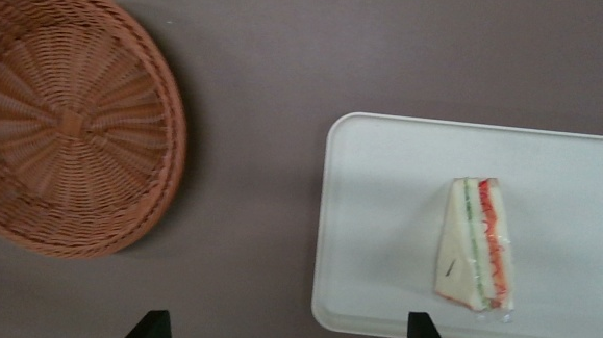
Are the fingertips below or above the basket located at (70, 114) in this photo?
Below
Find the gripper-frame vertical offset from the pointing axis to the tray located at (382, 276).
10.6 centimeters down
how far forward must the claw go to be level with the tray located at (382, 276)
30.6 centimeters
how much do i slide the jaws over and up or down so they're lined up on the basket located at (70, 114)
27.3 centimeters to the left, then 8.5 centimeters up
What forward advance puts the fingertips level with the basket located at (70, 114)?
31.2 centimeters
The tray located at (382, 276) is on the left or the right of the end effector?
Right
